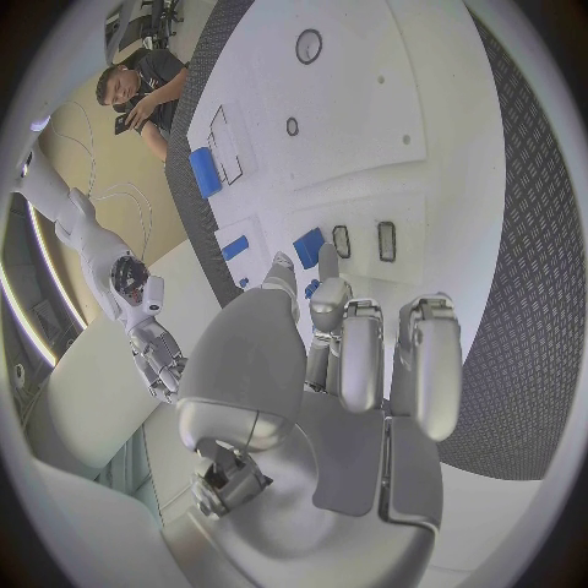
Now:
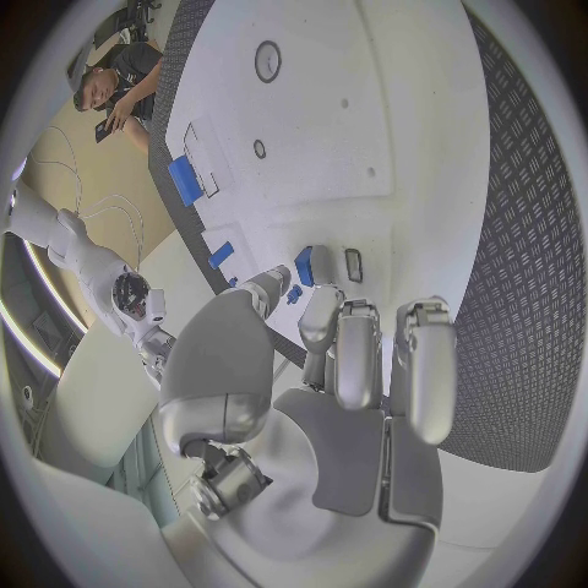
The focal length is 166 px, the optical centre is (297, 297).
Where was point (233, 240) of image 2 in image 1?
[249, 232]
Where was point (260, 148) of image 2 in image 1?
[292, 126]
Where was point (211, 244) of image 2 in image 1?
[223, 240]
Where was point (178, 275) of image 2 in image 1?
[183, 285]
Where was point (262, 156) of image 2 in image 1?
[294, 133]
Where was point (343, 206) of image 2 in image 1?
[377, 178]
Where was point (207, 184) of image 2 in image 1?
[230, 170]
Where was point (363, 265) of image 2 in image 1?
[397, 240]
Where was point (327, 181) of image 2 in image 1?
[362, 152]
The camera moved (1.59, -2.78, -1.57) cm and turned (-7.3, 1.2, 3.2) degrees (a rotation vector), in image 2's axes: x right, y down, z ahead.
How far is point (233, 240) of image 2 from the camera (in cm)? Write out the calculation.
In image 1: (249, 232)
Lens distortion: too large to triangulate
Depth by eye ~ 20.9 cm
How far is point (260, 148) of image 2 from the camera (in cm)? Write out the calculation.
In image 1: (292, 126)
Lens distortion: too large to triangulate
Depth by eye ~ 10.2 cm
